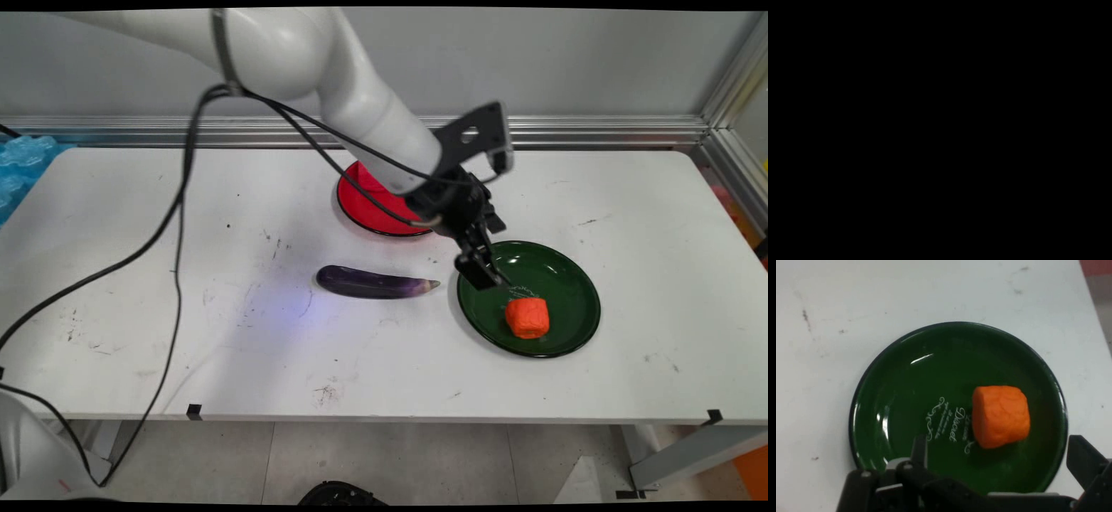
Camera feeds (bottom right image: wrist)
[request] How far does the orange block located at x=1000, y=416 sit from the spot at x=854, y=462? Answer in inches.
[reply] around 5.9 in
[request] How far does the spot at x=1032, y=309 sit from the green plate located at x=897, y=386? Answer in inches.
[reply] around 8.0 in
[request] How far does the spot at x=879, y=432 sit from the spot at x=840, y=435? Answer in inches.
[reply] around 1.8 in
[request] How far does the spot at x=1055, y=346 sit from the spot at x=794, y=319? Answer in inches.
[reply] around 13.5 in
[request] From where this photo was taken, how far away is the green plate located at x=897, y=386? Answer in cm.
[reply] around 36.9 cm
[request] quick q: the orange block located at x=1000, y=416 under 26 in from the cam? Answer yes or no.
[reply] yes
